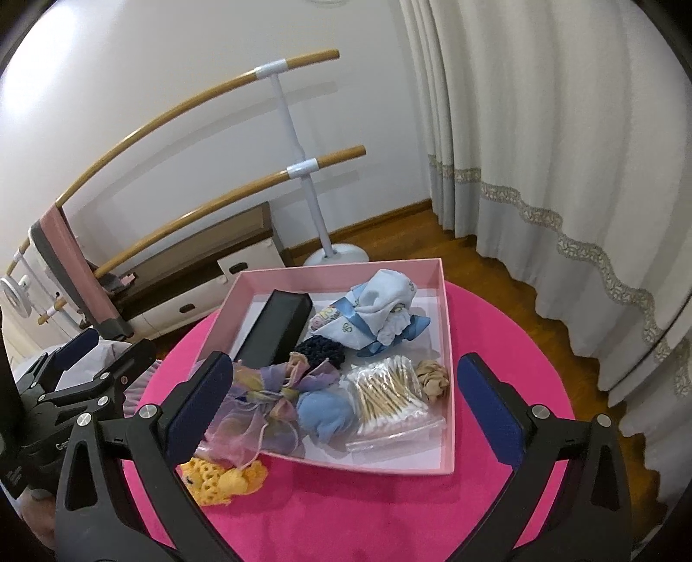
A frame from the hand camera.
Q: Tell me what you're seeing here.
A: I see an open pink box holding cotton swabs, hair ties, fabric pieces and a black case on a round bright pink surface, with wooden rails, a pale curtain and my black gripper around it.
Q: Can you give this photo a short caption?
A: Box of small items on a table
Q: Check which of the point at x=508, y=339 and the cotton swab bag at x=389, y=400 is farther from the camera.
A: The more distant is the point at x=508, y=339.
Q: What's the camera depth reading for the crocheted yellow toy at x=221, y=474? No need to be exact.
A: About 194 mm.
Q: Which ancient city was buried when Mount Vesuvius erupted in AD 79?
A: Pompeii was buried by the eruption of Mount Vesuvius in AD 79, along with nearby towns such as Herculaneum.
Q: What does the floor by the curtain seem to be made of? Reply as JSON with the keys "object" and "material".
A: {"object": "floor", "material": "wood"}
